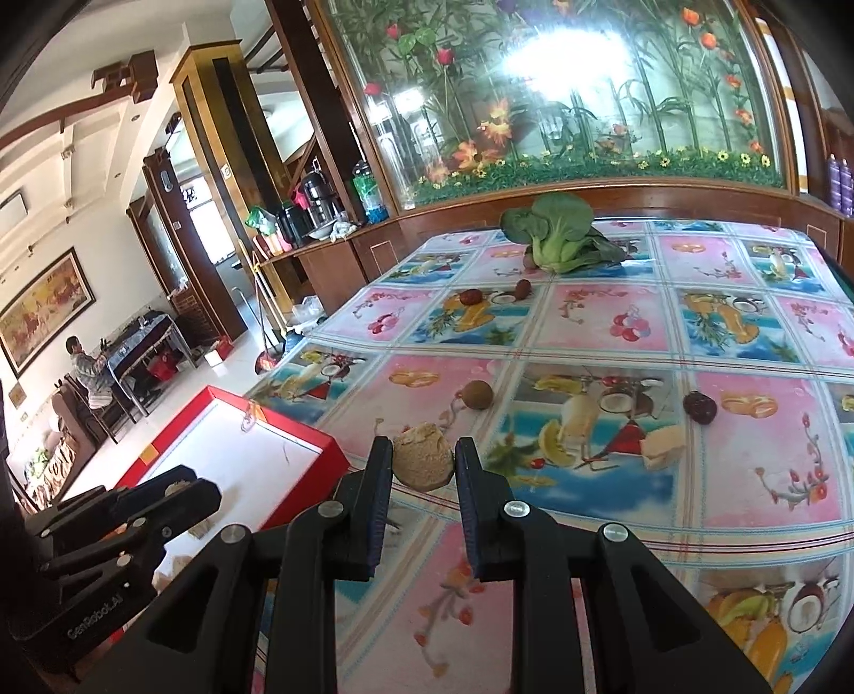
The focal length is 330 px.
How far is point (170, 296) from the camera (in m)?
3.358
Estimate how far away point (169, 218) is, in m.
2.427
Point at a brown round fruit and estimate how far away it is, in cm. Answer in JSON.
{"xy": [475, 394], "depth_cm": 23.4}
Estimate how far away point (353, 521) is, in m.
0.074
